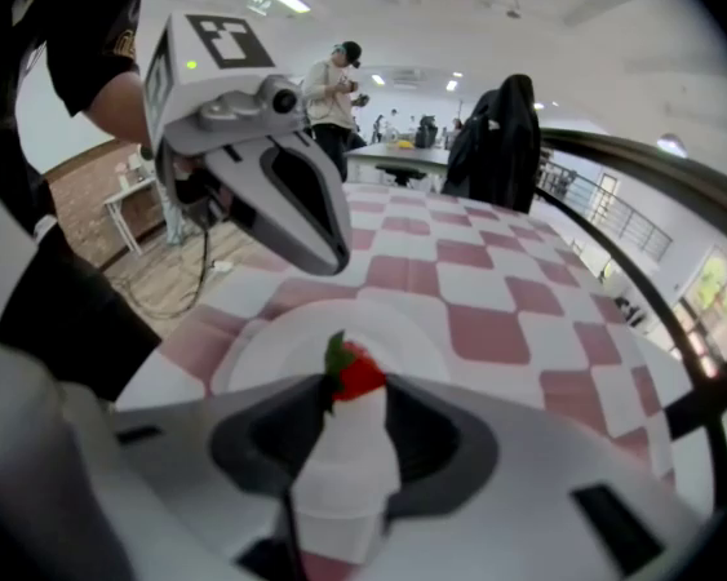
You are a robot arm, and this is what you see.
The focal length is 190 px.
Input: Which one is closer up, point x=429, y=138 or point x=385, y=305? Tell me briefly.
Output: The nearer one is point x=385, y=305.
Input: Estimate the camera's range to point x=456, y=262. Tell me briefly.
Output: It's roughly 24.9 centimeters from the lens.
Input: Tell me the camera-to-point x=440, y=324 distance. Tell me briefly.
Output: 17.7 centimeters or so.
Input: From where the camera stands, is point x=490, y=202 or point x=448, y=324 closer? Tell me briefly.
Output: Looks like point x=448, y=324.
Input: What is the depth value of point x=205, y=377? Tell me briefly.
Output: It's about 12.4 centimeters away.
